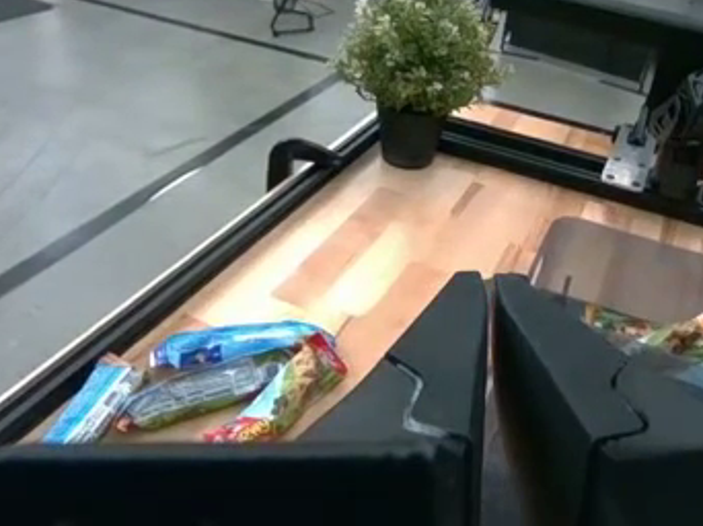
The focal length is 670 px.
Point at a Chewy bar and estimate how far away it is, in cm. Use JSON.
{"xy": [200, 391], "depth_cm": 44.1}
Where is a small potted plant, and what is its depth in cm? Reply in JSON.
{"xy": [418, 66], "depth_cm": 67.5}
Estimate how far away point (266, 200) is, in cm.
63.7
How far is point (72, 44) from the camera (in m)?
3.008
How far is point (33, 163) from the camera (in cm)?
219.8
